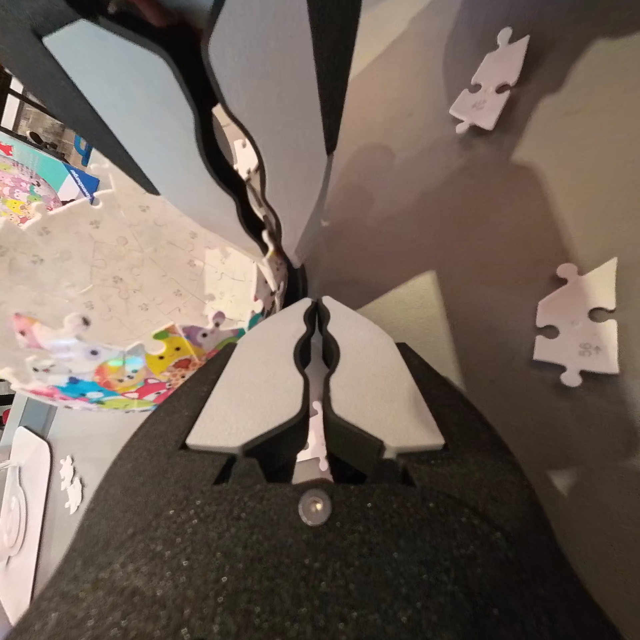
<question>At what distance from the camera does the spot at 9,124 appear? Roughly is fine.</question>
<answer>330 cm.</answer>
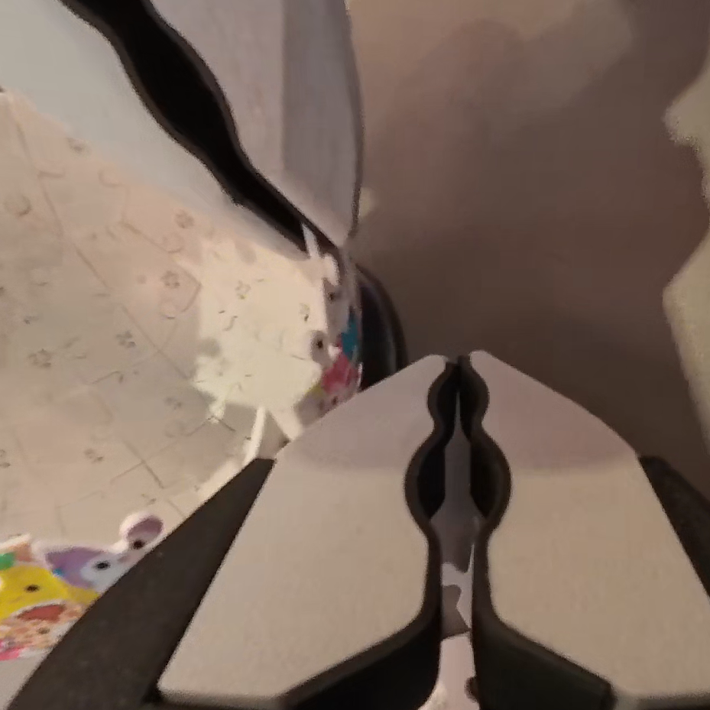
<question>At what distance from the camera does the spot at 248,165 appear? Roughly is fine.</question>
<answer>11 cm.</answer>
